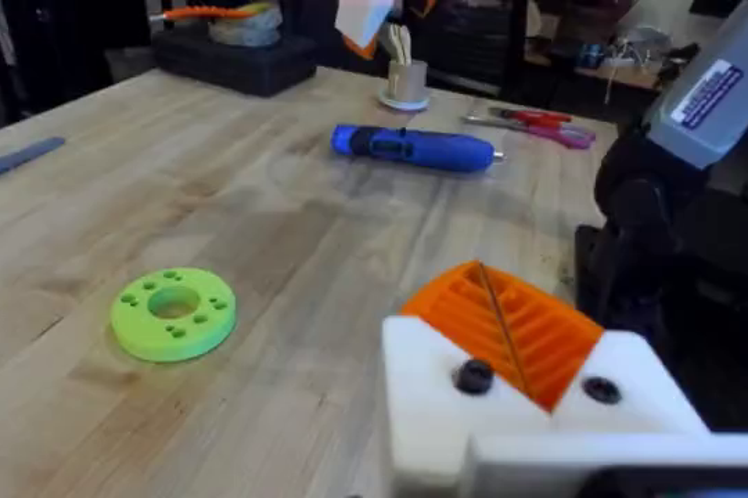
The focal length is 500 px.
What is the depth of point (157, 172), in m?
0.585
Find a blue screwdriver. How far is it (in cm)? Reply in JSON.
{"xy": [441, 151], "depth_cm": 63.0}
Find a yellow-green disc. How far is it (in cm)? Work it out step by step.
Pixel: (173, 310)
Edges: (111, 315), (234, 315)
Span in the image = 234 - 111 = 123 px
True span ≈ 8.8 cm
Distance from the camera = focal length × true span / span in the image = 500 × 8.8 / 123 = 35.8 cm
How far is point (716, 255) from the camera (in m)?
1.349
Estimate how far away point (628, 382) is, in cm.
11.1
